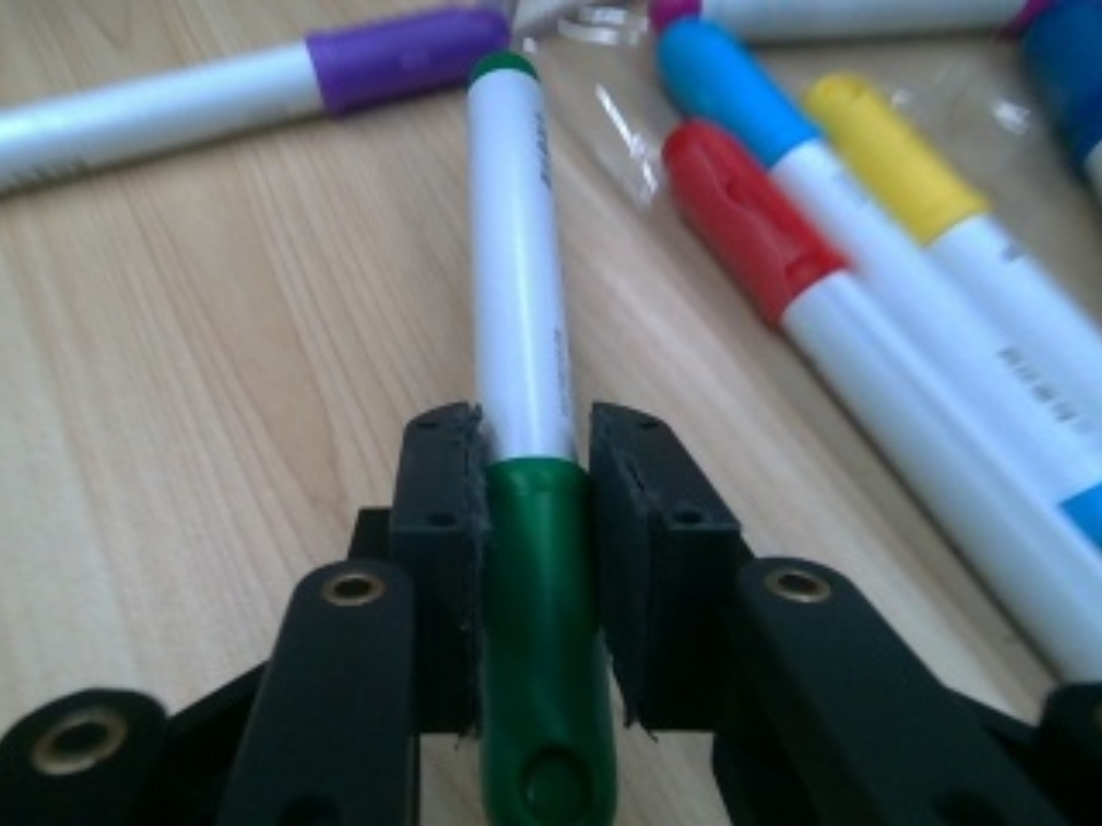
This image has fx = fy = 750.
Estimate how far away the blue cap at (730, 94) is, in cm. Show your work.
Actual size ≈ 1.5 cm
Edge pixels: (704, 119), (760, 68)
Apparent size = sqrt((760 - 704)^2 + (119 - 68)^2) = 76 px
Depth = focal length * actual size / apparent size = 750 * 1.5 / 76 = 14.8 cm
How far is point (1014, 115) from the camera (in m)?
0.17
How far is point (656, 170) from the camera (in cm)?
16.7
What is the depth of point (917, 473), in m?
0.12
